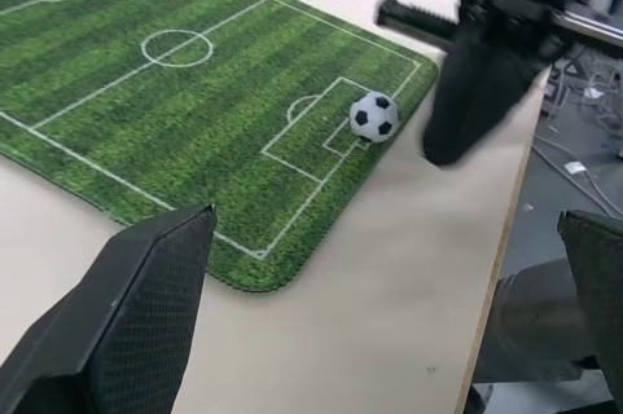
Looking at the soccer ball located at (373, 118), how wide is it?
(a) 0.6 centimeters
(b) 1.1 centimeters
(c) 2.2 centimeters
c

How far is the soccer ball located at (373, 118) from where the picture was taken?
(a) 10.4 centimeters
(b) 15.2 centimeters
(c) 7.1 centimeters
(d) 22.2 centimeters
d

